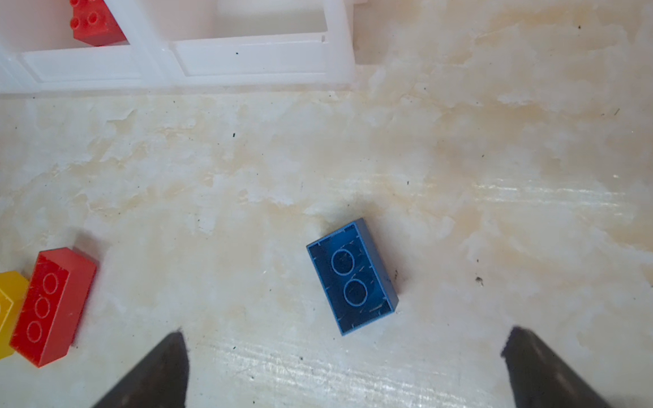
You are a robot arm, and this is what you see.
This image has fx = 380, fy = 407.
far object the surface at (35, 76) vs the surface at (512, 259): the surface at (35, 76)
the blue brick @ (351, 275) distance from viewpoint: 8.6 in
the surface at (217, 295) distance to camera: 10.5 in
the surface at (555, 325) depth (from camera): 8.0 in
